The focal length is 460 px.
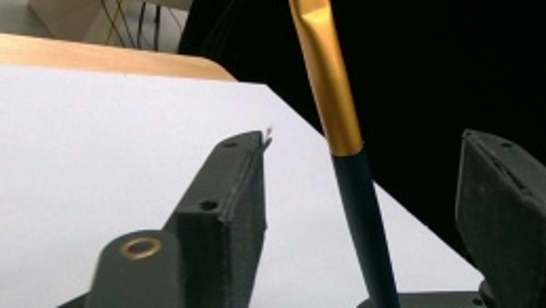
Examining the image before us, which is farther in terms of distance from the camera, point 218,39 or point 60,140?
point 218,39

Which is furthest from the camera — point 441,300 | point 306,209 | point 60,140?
point 306,209

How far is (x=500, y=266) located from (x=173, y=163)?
30.7 cm

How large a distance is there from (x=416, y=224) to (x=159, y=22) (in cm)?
160.5

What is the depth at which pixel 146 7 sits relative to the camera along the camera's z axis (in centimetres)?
178.3

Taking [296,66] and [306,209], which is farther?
[296,66]

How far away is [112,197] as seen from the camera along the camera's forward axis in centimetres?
30.5

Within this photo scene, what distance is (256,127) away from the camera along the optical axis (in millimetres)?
482

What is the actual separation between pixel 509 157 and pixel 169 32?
201.0cm

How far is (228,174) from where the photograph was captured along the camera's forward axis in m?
0.085

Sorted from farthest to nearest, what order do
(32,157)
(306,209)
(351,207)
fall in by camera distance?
1. (306,209)
2. (32,157)
3. (351,207)

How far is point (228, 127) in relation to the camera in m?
0.455

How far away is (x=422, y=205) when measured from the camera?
118.1cm

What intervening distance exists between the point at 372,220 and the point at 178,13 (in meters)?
1.949

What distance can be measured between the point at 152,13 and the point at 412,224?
164.5 centimetres

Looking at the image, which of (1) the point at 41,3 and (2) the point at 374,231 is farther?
(1) the point at 41,3

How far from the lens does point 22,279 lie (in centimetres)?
23.1

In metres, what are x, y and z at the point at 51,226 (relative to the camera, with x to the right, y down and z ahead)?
(-0.121, 0.040, 0.265)

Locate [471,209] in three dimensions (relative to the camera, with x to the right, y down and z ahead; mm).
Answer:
(43, 12, 95)

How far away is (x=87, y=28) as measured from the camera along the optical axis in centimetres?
164.9

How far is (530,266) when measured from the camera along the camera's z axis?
0.072m

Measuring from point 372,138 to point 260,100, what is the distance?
2.572 ft

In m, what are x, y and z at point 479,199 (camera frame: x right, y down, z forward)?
(0.042, 0.009, 0.091)
